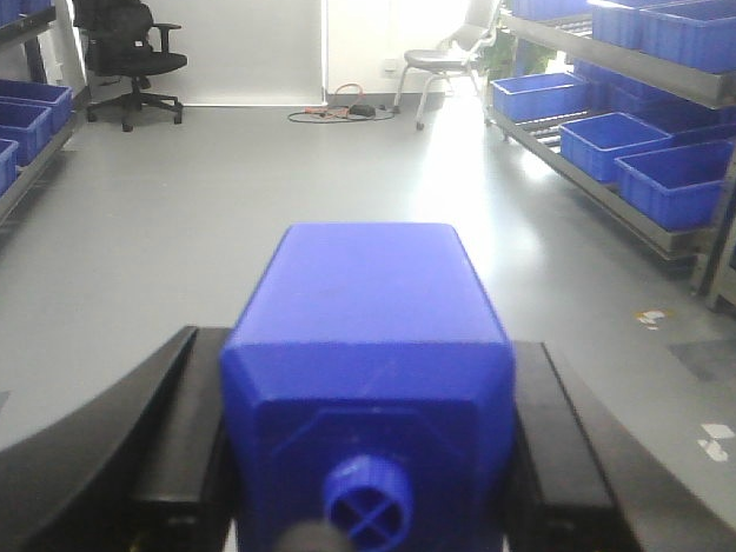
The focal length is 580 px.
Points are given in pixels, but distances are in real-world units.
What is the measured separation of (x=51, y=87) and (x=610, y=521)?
3.491 meters

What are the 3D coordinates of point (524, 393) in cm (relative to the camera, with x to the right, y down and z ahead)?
(2.4, 1.8, 9.3)

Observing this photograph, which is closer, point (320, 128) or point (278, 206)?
point (278, 206)

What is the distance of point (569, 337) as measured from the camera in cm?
185.5

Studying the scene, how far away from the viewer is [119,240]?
2.354 m

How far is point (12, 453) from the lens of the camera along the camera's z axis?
73 millimetres

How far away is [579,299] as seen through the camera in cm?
205.1

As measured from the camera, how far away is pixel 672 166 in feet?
7.592

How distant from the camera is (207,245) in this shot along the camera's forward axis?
2.335 m

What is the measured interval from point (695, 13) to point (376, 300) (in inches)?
95.76

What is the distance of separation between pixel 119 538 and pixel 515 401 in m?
0.057

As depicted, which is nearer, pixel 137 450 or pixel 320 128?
pixel 137 450

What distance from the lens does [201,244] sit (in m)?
2.344

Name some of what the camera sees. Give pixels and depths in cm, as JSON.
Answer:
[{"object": "squat blue block", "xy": [366, 311], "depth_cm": 9.4}]

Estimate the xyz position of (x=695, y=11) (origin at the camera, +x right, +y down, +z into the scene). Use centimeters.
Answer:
(114.5, -92.9, 203.4)

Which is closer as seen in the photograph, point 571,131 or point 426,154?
point 571,131

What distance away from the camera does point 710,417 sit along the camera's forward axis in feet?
5.119

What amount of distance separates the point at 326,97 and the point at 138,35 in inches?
52.17
